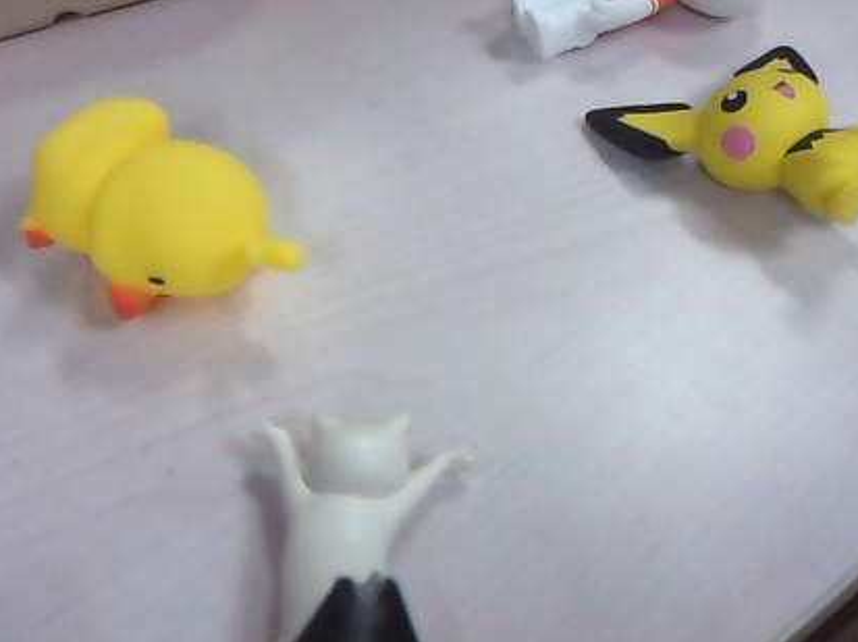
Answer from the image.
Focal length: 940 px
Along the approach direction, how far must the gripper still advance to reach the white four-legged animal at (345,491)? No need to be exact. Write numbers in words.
six centimetres

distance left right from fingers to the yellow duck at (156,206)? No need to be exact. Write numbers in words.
five centimetres to the left

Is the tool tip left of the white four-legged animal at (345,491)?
no

